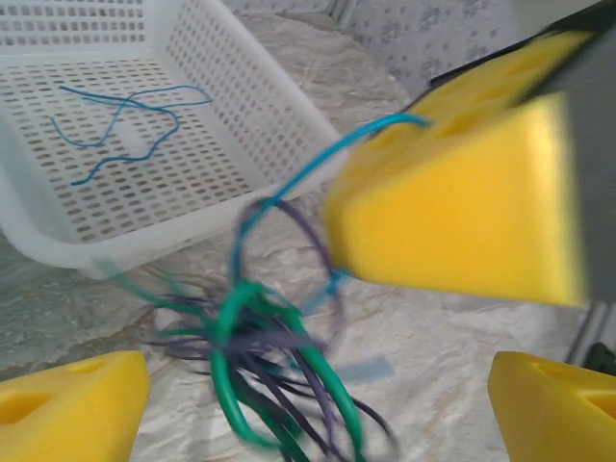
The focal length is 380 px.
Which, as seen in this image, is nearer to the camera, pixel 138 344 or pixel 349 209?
pixel 349 209

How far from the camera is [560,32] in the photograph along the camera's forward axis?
78 millimetres

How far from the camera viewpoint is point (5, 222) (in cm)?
19.7

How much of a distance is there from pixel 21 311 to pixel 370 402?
0.282 meters

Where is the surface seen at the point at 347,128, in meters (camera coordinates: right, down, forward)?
(0.052, -0.153, 0.560)

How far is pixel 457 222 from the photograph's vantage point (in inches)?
2.39

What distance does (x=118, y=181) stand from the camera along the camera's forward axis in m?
0.354

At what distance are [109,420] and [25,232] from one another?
0.166 m

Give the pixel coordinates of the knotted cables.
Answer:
[280, 376]

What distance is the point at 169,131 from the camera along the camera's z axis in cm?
41.0

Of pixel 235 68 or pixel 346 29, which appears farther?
pixel 346 29

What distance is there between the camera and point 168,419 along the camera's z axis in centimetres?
26.6

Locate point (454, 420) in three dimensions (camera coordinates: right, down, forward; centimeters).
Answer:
(13.3, 17.7, 35.1)

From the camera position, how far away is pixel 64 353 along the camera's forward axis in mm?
264

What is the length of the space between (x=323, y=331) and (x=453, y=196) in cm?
31.0

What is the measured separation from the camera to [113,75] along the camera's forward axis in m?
0.425

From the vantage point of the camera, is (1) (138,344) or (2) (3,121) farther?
(2) (3,121)

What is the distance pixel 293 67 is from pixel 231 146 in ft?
0.795
